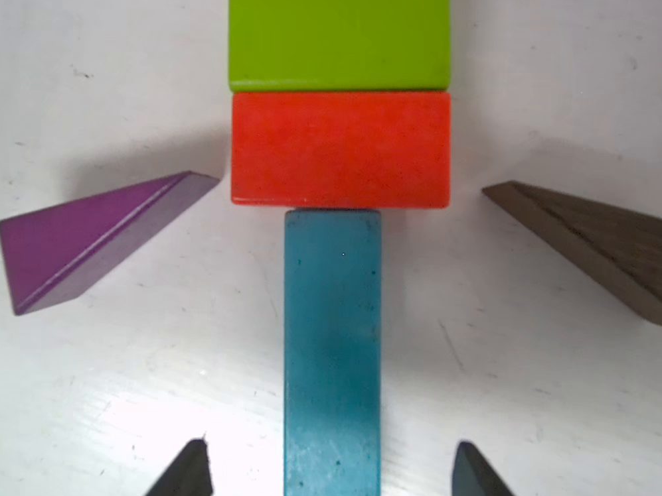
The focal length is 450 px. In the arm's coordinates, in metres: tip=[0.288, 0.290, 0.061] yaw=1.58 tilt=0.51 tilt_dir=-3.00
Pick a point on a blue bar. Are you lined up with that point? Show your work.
Blue bar: at (332, 335)
Spot straight below the gripper: (331, 398)
Offset right in the picture: about 0.000 m
Offset up in the picture: about 0.018 m
Picture right, in the arm's axes = (cos(yaw), sin(yaw)) = (cos(1.58), sin(1.58)) = (-0.009, 1.000)
Picture up, in the arm's axes = (-sin(yaw), cos(yaw)) = (-1.000, -0.009)
Move = offset right * picture right + offset up * picture up = 0.000 * (-0.009, 1.000) + 0.018 * (-1.000, -0.009) = (-0.018, 0.000) m
Goal = tip + move = (0.288, 0.290) + (-0.018, 0.000) = (0.270, 0.290) m
Length of the move = sqrt((-0.018)^2 + 0.000^2) = 0.018 m
Lined up (within 0.02 m)? 0.018 < 0.02, so yes
